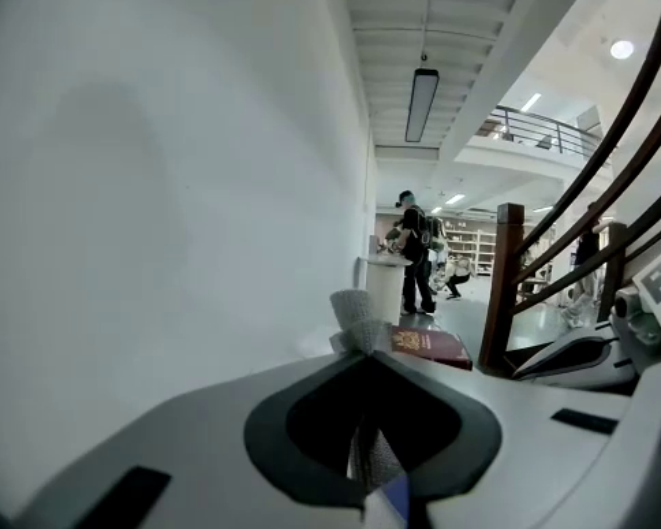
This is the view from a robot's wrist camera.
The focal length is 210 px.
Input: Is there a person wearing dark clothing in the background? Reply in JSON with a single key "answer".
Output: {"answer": "yes"}
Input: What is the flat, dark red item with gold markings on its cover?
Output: A passport-like booklet
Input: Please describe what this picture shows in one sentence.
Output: A wide-angle camera on a gripper looks across a white-walled indoor space with a dark stair railing on the right, a dark red booklet ahead, and people in the background.
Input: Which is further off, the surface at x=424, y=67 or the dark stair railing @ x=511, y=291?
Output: the surface at x=424, y=67
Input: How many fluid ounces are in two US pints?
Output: Two US pints equal 32 US fluid ounces.
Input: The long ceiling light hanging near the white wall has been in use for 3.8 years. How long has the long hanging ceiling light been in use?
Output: The hanging ceiling light has been in use for 3.8 years.
